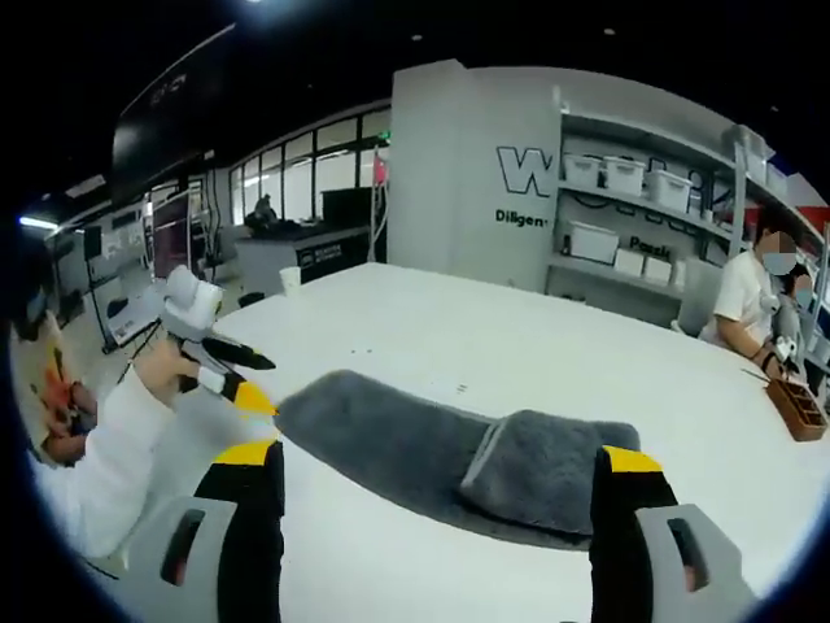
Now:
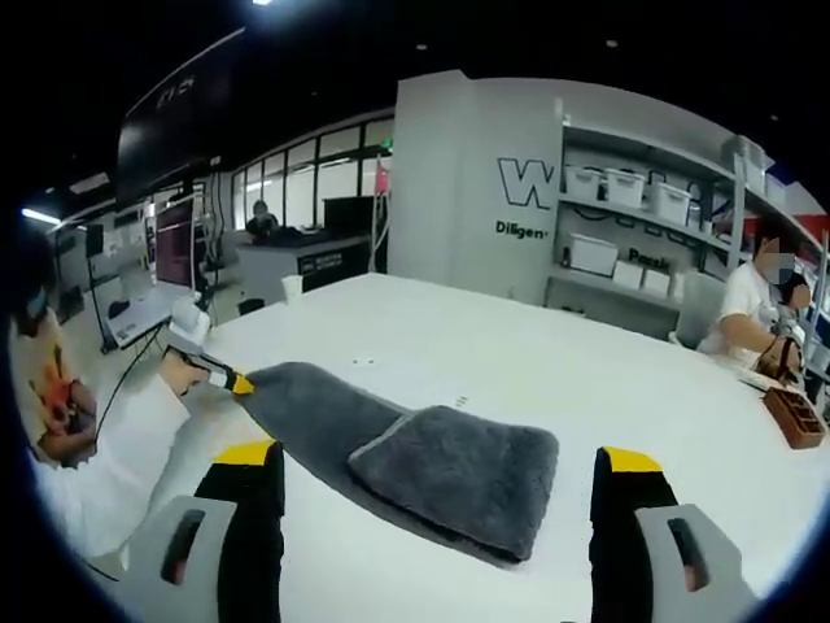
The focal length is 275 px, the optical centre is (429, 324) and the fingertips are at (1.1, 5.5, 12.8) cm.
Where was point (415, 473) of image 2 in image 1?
[429, 464]
